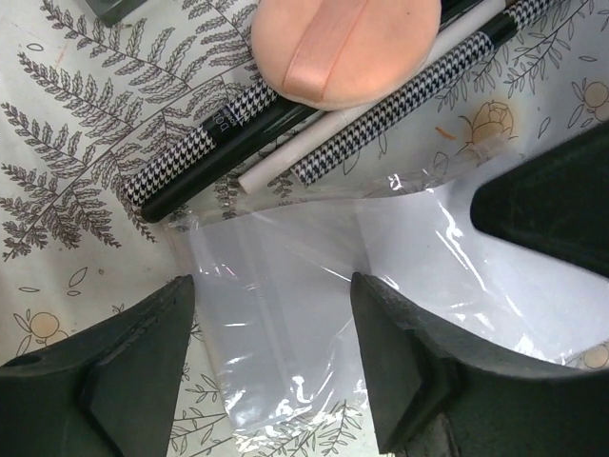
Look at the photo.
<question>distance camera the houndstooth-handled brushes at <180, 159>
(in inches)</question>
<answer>5.5 inches.</answer>
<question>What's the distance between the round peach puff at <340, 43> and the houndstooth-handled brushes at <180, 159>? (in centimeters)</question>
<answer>6.4 centimeters.</answer>
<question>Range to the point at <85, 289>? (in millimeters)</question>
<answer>145 millimeters.</answer>
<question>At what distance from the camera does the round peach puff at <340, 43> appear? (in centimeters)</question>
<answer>12.3 centimeters.</answer>
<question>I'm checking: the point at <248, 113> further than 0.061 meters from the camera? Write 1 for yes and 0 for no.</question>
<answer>1</answer>
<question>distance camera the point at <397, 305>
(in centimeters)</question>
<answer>11.1 centimeters.</answer>
